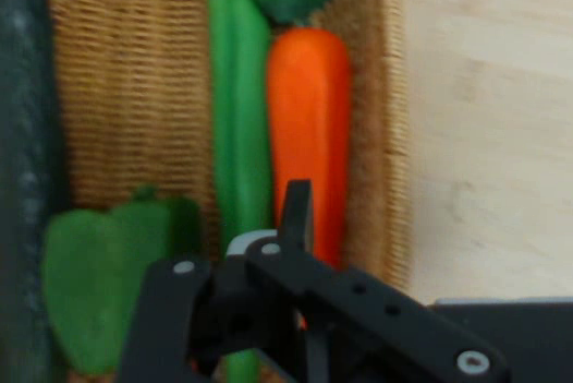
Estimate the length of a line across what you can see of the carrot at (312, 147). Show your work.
True span ≈ 4.0 cm
Edge pixels: (270, 147), (349, 147)
Span in the image = 349 - 270 = 79 px
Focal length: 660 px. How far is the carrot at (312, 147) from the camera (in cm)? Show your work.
Depth = focal length × true span / span in the image = 660 × 4.0 / 79 = 33.4 cm
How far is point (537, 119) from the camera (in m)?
0.357
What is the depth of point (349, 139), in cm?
34.1
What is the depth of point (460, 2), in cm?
37.3
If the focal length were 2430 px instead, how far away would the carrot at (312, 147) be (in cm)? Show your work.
Depth = focal length × true span / span in the image = 2430 × 4.0 / 79 = 123.0 cm
